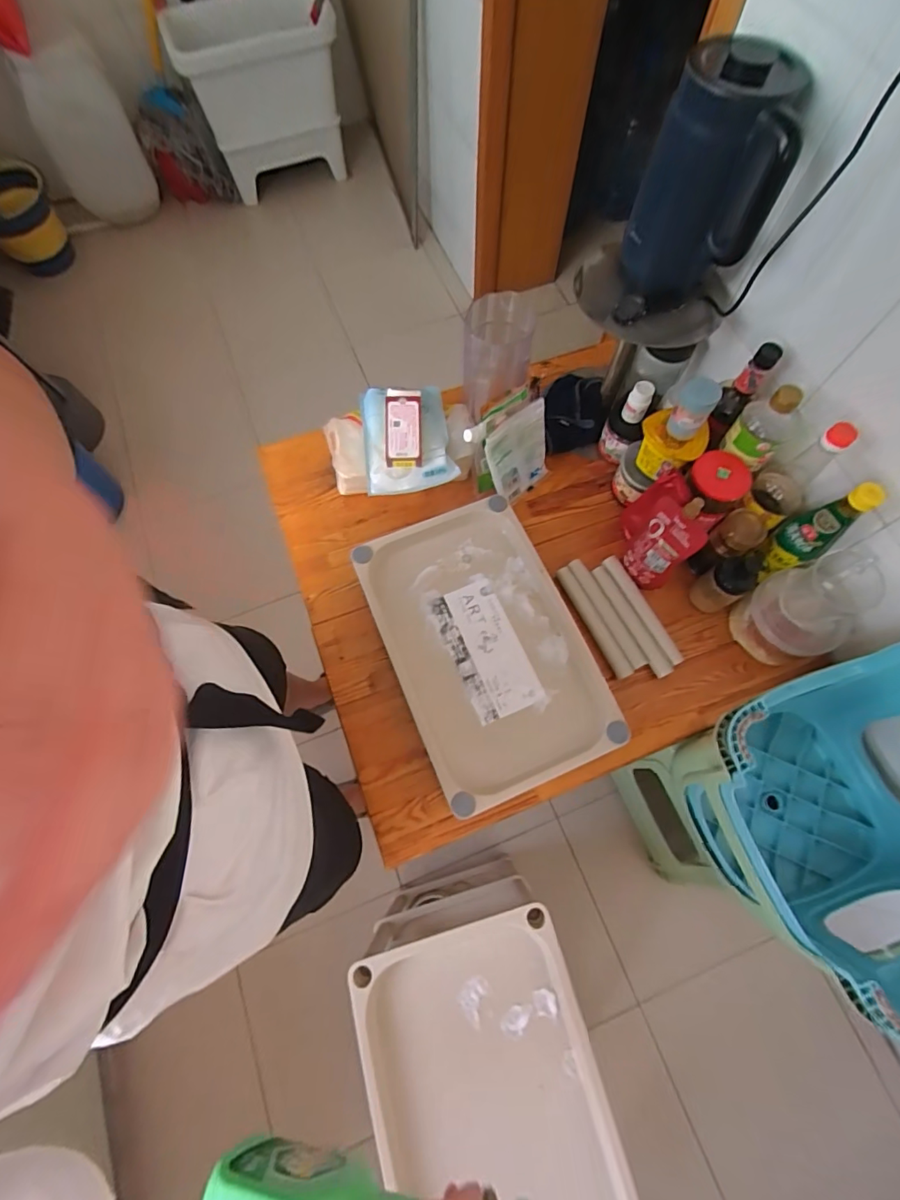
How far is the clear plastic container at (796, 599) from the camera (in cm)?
74.4
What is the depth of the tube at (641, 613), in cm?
82.8
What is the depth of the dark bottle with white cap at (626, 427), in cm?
88.0
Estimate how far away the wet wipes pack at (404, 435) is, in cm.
83.9
